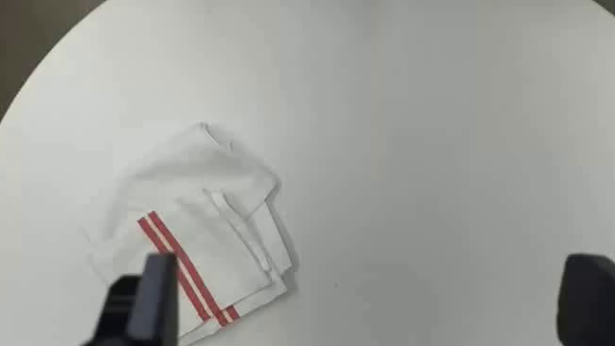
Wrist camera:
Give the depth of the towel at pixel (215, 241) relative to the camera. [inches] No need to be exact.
31 in, roughly.
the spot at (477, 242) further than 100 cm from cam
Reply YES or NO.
NO
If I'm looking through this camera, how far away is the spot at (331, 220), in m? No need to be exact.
Roughly 0.78 m.
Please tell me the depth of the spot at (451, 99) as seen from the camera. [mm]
The depth is 744 mm.
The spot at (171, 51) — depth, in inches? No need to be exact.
It's about 30 in away.
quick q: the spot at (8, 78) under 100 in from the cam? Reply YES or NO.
YES
